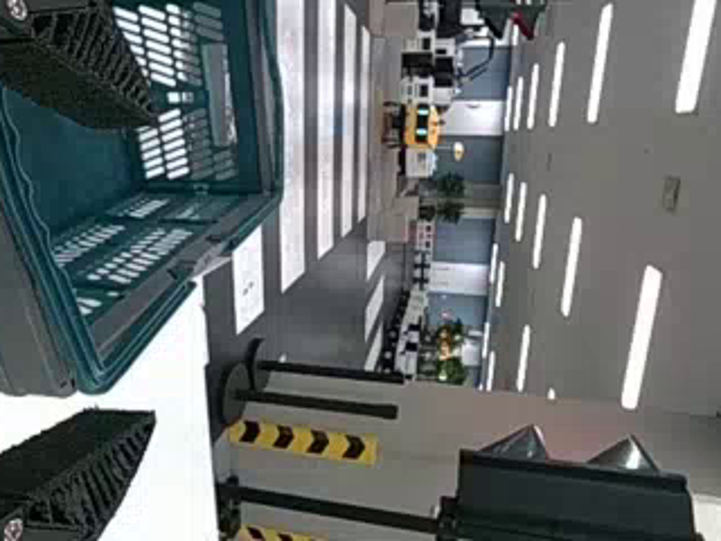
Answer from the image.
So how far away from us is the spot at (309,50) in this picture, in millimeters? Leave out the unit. 3515
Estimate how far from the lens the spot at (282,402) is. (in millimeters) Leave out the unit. 2476
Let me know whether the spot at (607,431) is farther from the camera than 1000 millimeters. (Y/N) Y
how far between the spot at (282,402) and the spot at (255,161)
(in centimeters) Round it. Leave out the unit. 220
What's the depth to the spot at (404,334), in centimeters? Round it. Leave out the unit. 1024
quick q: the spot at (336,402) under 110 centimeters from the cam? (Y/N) N
